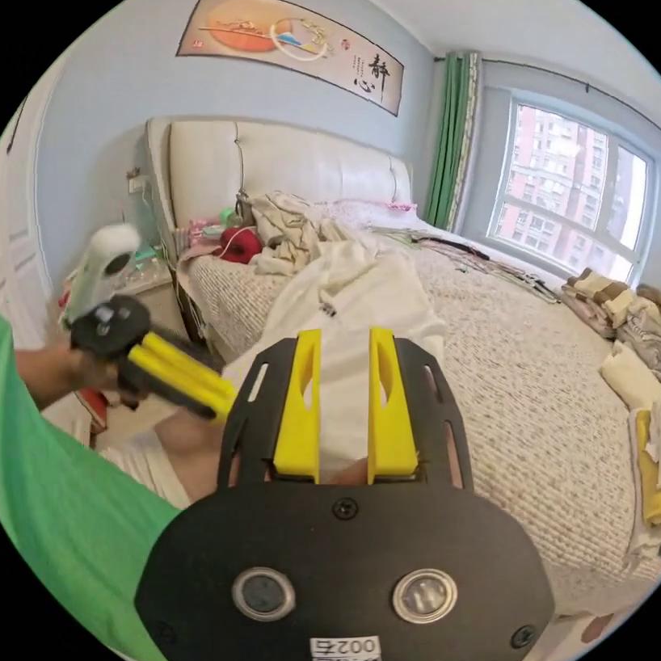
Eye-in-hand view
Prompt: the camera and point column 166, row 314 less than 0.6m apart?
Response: no

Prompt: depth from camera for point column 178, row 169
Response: The camera is 745mm from point column 178, row 169.

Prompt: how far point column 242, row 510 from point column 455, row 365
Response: Straight line: 421mm.

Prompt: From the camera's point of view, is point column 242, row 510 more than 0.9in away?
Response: yes

